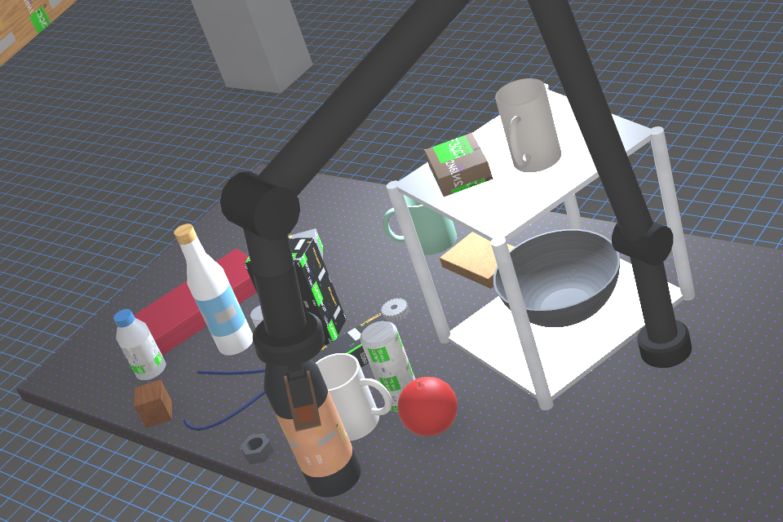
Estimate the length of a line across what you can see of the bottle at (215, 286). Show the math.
Physical size ≈ 5.9 cm
Endpoints: (193, 297), (228, 280)
Size in the image = √((228 - 193)² + (297 - 280)²) = 39 px
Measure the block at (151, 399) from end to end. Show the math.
Physical size ≈ 6.2 cm
Endpoints: (146, 384), (159, 423)
Size in the image = √((159 - 146)² + (423 - 384)²) = 41 px
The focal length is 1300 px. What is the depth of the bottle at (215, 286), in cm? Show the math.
Distance = focal length · physical size / size in the image = 1300 · 5.9 / 39 = 196.7 cm
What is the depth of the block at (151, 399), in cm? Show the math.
Distance = focal length · physical size / size in the image = 1300 · 6.2 / 41 = 196.6 cm
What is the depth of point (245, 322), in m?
2.07
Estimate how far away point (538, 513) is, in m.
1.63
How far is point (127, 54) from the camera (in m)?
5.20
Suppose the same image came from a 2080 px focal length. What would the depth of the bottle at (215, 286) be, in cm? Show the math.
Distance = focal length · physical size / size in the image = 2080 · 5.9 / 39 = 314.7 cm
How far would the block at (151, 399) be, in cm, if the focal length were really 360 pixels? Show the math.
Distance = focal length · physical size / size in the image = 360 · 6.2 / 41 = 54.4 cm
